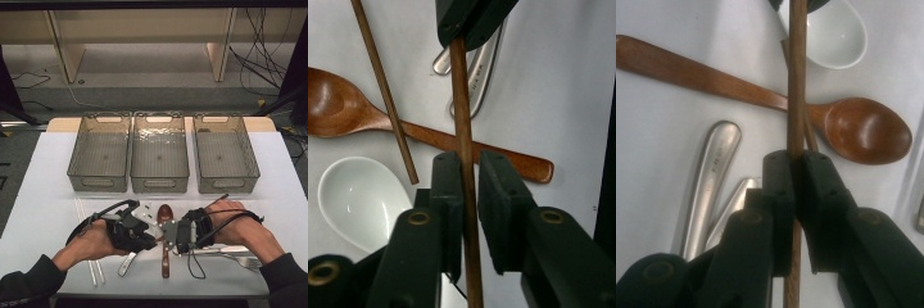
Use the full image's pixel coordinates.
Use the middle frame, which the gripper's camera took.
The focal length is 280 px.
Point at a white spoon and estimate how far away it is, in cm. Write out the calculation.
Position in the image: (359, 200)
Edge pixels: (337, 232), (384, 165)
Size in the image = sqrt((384 - 337)^2 + (232 - 165)^2) = 82 px
Real size: about 4.3 cm
Distance = focal length * real size / size in the image = 280 * 4.3 / 82 = 14.7 cm
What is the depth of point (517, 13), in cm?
20.3
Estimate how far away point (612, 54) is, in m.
0.200
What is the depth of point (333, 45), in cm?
18.8
